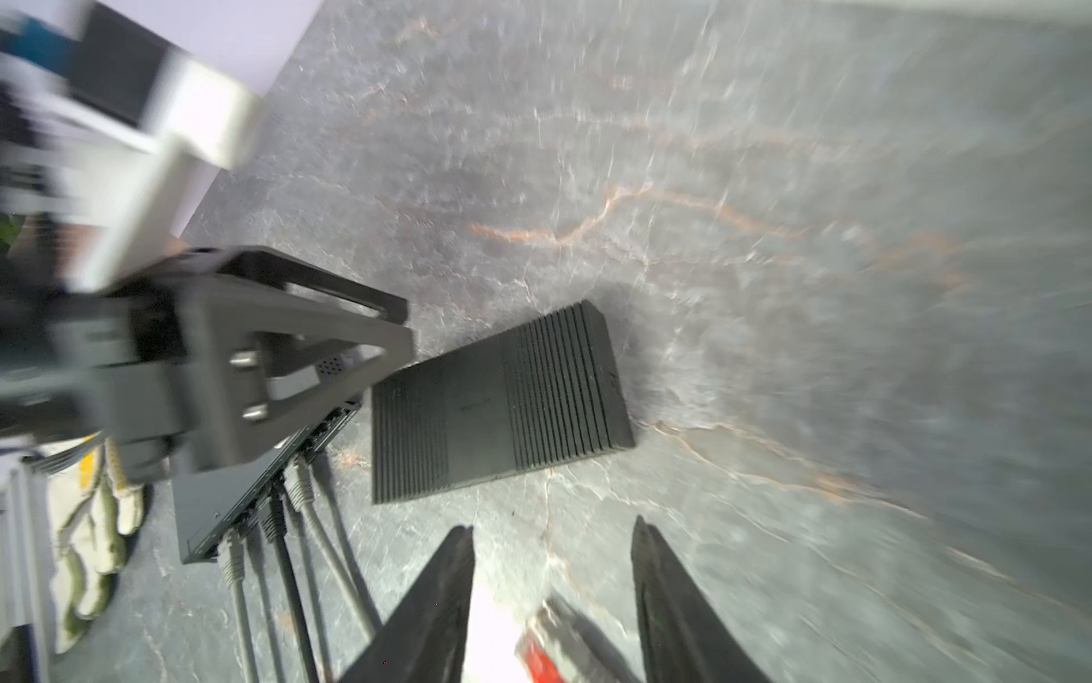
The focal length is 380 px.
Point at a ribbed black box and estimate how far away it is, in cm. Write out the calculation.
Pixel: (513, 404)
Edge pixels: (474, 343), (505, 475)
Apparent span = √((505 − 474)² + (475 − 343)²) = 136 px
True span ≈ 6.4 cm
Distance = focal length × true span ÷ apparent span = 380 × 6.4 ÷ 136 = 17.9 cm
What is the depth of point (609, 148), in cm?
23.3
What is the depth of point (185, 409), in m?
0.136
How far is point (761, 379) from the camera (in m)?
0.169
